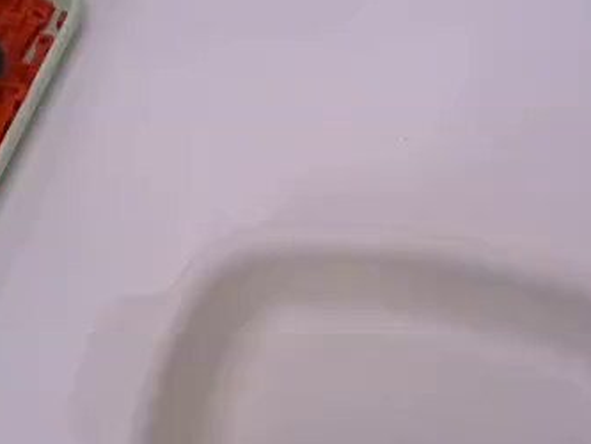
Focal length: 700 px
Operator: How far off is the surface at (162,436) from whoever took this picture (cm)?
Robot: 26.9 cm
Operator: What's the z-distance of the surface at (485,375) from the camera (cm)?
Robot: 26.5 cm
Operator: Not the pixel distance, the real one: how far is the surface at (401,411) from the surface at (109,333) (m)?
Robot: 0.128 m
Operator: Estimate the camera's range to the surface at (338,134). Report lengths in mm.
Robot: 331 mm
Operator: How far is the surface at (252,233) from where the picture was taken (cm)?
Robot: 31.0 cm
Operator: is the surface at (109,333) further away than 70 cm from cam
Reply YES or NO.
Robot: NO
